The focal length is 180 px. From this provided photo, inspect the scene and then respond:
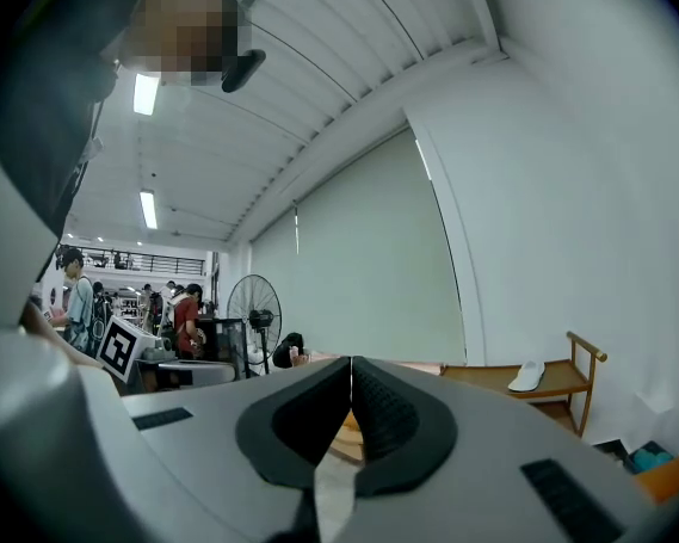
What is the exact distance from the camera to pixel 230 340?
6.146 feet

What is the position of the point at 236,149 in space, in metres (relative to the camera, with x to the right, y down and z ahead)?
(-1.221, -1.417, 1.744)

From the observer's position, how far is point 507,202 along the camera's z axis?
2.407 feet

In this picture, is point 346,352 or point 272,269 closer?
point 346,352

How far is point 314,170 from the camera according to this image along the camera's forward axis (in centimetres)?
197.7

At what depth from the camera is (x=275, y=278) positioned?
2.777m

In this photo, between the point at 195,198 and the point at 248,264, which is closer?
the point at 195,198

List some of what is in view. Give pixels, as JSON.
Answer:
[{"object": "standing fan", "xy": [252, 310]}]

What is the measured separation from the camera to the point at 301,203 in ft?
7.934

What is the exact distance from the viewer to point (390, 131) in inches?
57.38

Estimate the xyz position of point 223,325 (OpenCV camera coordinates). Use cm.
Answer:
(-131.8, 60.2, 183.2)

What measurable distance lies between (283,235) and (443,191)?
2.278 m

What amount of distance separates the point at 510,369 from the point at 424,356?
0.651 meters

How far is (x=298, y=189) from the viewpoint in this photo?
2.267 m

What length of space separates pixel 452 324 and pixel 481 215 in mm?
707

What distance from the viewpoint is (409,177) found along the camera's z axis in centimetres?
133.3

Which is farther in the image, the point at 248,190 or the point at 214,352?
the point at 248,190

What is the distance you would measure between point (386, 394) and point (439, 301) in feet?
4.067
